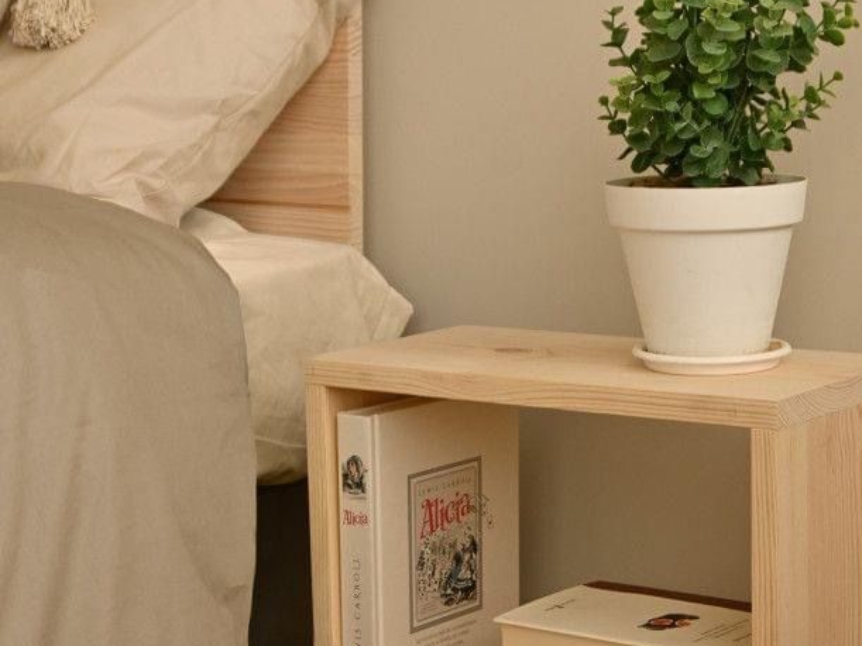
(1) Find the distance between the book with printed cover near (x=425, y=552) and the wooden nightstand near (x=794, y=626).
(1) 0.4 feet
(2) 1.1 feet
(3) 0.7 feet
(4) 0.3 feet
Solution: 2
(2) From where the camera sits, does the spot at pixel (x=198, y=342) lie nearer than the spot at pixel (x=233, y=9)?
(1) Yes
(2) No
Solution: 1
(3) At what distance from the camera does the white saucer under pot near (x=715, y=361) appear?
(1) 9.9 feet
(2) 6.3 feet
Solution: 2
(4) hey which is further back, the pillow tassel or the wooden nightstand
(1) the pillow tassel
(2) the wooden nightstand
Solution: 1
